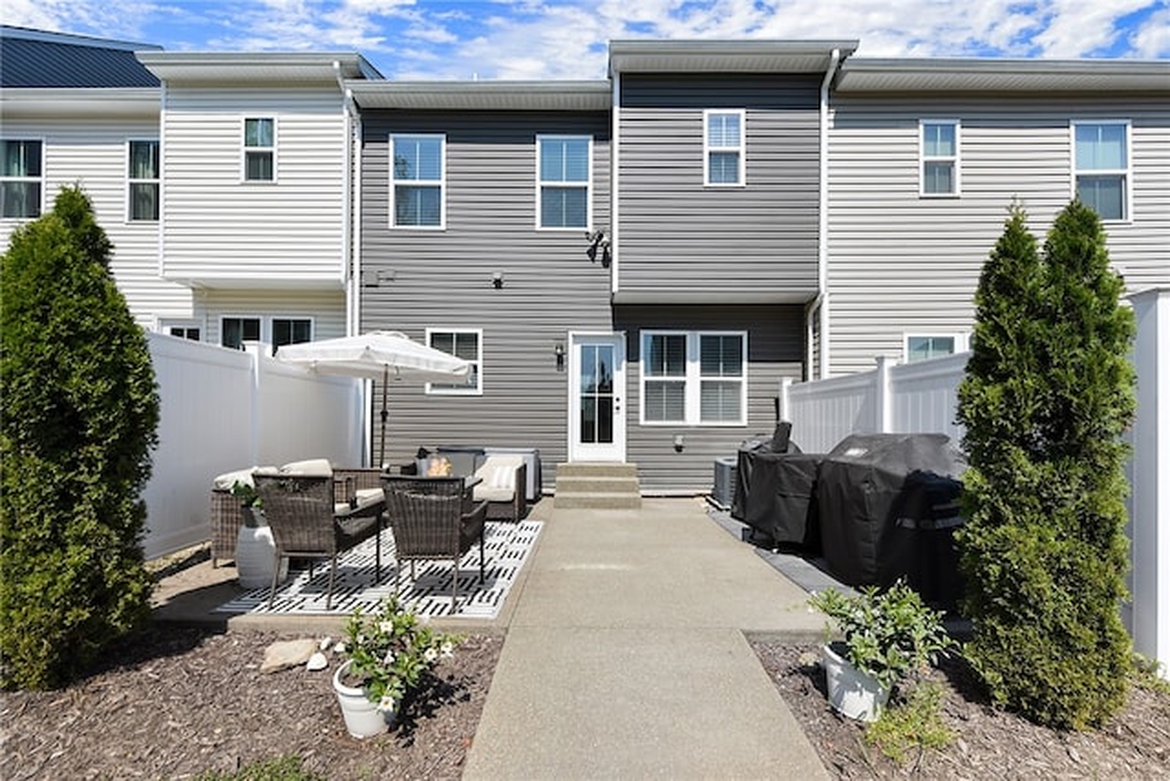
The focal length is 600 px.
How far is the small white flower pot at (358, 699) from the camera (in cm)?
262.7
